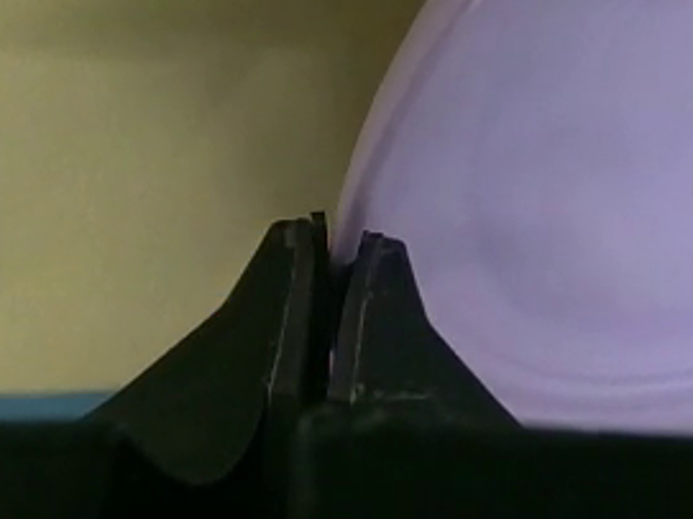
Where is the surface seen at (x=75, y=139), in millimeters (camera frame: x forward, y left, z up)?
(169, 45, 20)

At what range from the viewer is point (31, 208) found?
17.7 centimetres

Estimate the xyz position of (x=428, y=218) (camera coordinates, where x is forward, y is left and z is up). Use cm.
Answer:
(16.2, -1.3, 0.7)

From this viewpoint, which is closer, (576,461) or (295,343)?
(576,461)

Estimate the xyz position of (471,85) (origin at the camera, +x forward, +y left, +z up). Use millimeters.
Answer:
(144, -18, 25)

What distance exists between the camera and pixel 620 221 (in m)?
0.183

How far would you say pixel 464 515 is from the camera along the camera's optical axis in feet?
0.111

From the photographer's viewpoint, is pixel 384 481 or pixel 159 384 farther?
pixel 159 384

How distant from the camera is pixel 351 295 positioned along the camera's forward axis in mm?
117

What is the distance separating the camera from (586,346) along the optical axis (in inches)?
8.14

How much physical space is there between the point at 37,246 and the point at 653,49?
11.2 cm

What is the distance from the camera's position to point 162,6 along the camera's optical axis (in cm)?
15.5

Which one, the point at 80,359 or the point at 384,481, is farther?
the point at 80,359

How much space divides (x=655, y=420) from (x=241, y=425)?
0.536ft

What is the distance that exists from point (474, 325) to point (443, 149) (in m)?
0.047

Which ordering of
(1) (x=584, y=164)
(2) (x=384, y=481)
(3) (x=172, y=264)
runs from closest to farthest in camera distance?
(2) (x=384, y=481) → (1) (x=584, y=164) → (3) (x=172, y=264)

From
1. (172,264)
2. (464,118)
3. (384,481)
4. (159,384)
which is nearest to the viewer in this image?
(384,481)

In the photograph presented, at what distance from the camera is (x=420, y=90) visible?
0.415ft

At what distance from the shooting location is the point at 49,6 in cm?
15.1

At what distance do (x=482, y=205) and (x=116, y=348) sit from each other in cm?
8.3

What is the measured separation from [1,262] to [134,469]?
15.1 cm

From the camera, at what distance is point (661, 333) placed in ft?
0.694
